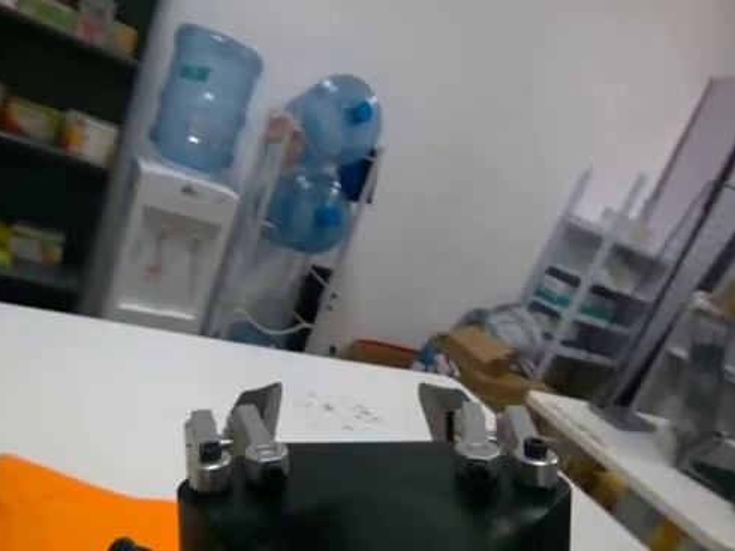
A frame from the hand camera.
Using depth, how far is the point at (404, 56) from the point at (499, 125)? No need to be exact. Answer in a sentence.
=> It comes to 0.6 m.
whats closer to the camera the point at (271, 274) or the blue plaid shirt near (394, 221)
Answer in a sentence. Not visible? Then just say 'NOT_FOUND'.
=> NOT_FOUND
Is the point at (587, 137) less than 2 m from the camera? (Y/N)
=> N
